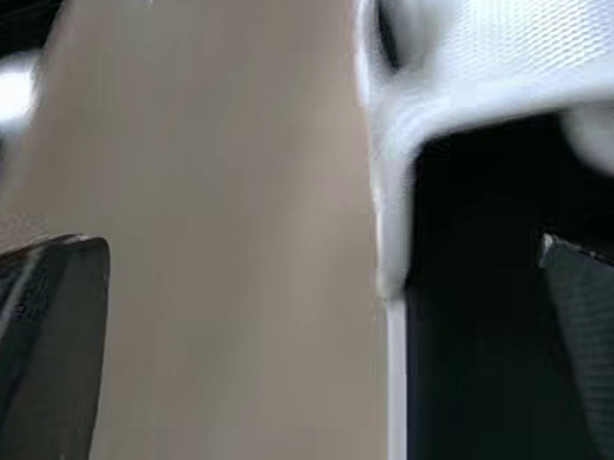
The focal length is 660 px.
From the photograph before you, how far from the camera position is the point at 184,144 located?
0.509ft

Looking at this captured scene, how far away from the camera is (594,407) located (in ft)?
0.297

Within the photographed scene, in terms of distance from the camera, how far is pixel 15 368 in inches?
2.44

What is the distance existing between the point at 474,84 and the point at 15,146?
12.4 centimetres

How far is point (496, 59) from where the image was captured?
9.4 cm

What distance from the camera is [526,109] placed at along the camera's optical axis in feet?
0.293

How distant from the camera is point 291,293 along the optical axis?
4.89 inches

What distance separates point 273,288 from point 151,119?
0.063 metres

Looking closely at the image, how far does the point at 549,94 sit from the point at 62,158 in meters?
0.117

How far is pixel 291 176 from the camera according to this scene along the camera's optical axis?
0.146 m

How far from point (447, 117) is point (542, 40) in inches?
0.69

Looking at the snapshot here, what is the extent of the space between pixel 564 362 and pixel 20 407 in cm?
7.6

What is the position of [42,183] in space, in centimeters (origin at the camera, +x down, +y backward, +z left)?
(-1.1, -15.4, 6.5)

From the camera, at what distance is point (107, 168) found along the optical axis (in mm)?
153

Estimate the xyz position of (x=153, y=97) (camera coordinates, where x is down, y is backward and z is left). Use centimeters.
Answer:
(-3.5, -16.6, 4.0)

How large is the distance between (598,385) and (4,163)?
0.471ft

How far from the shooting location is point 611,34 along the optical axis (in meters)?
0.093

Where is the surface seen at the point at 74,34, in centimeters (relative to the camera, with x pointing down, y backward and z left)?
(-5.9, -18.7, 7.0)
